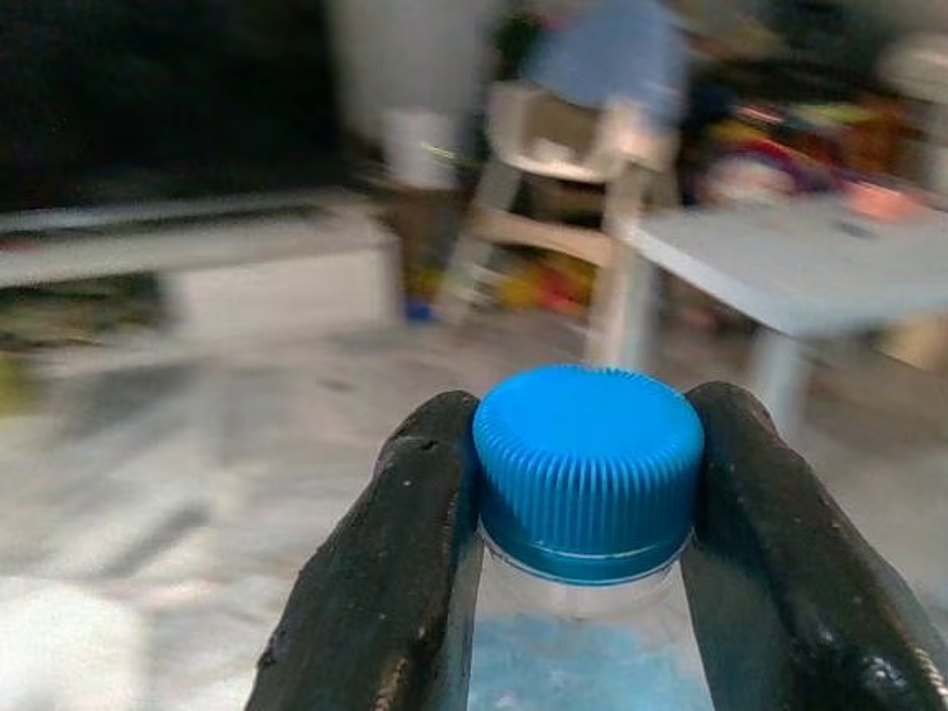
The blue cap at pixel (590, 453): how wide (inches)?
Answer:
1.0
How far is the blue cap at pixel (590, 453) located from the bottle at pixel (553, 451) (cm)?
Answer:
0.4
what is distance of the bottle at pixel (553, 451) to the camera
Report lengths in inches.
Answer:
3.1
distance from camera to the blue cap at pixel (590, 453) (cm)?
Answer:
7.8
